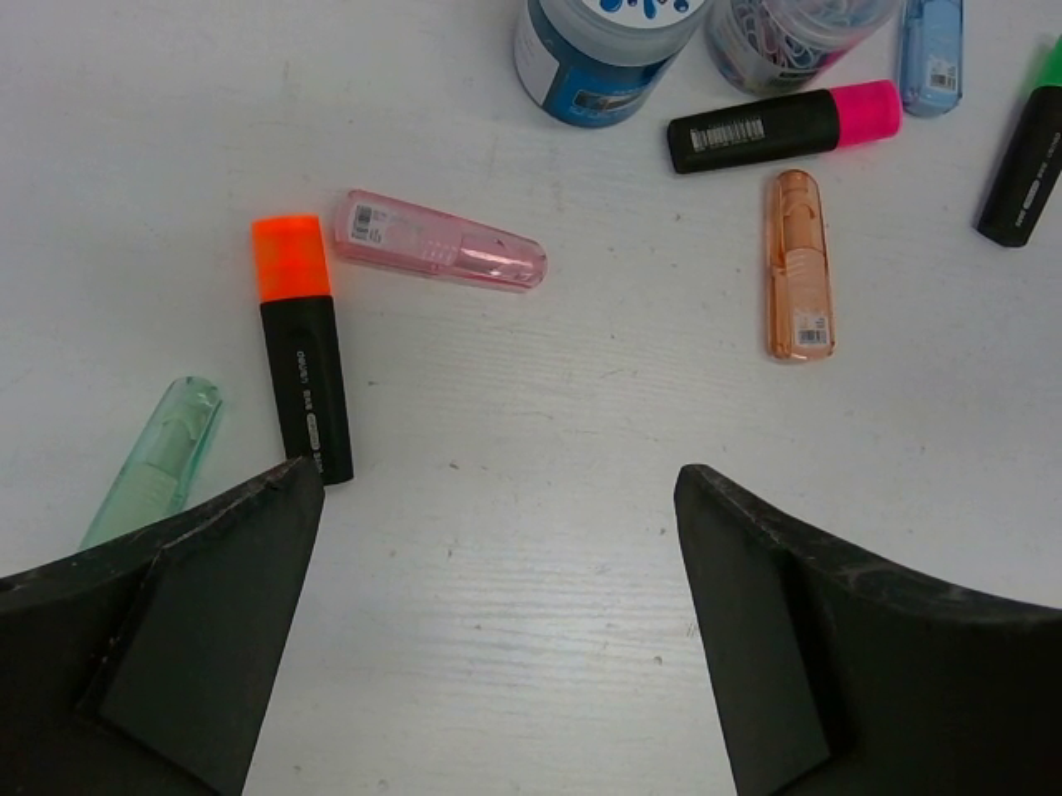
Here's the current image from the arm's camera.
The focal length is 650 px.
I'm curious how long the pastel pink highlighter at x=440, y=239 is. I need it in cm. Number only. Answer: 8.6
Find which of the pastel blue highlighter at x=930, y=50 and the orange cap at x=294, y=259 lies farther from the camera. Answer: pastel blue highlighter
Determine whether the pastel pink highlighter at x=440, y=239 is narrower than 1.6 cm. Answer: No
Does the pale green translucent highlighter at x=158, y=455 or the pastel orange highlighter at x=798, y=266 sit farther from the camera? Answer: pastel orange highlighter
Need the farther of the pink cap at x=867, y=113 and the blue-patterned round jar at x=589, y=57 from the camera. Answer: pink cap
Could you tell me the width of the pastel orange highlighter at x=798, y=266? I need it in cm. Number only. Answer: 2.6
